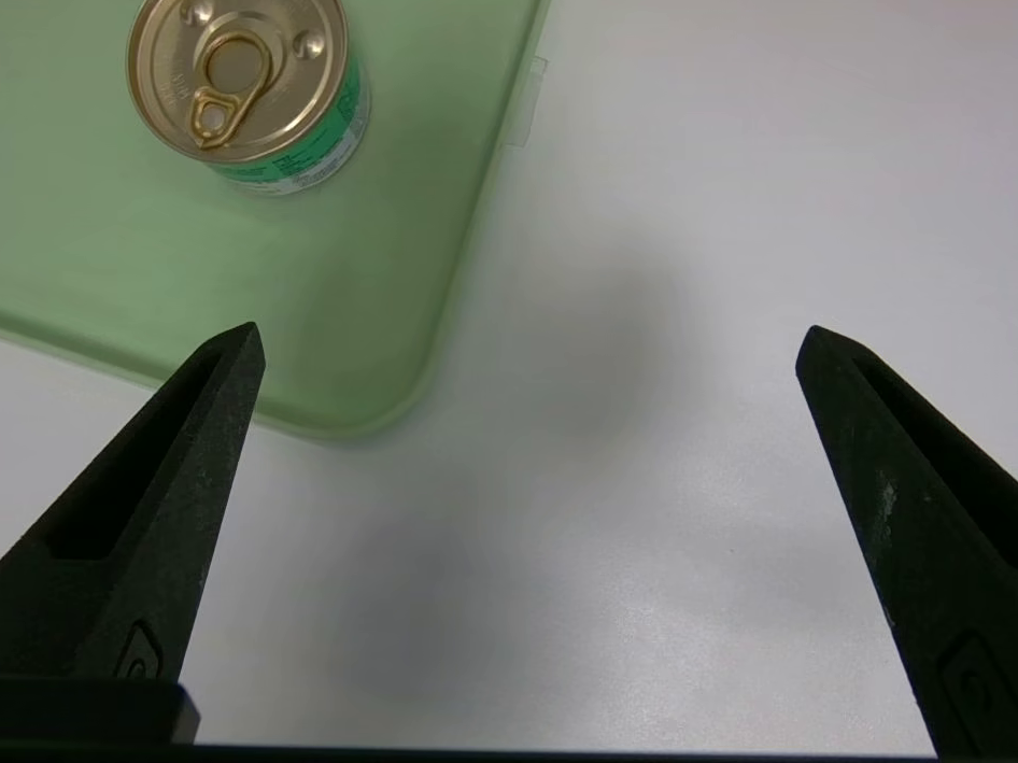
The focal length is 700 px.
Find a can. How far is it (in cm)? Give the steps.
Location: (243, 67)
Edges: (131, 91), (368, 91)
Apparent span = 368 - 131 = 237 px
Physical span: about 6.8 cm
Depth = focal length * physical span / apparent span = 700 * 6.8 / 237 = 20.1 cm
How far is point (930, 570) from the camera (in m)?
0.081
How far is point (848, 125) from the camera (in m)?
0.217
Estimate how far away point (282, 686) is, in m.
0.221
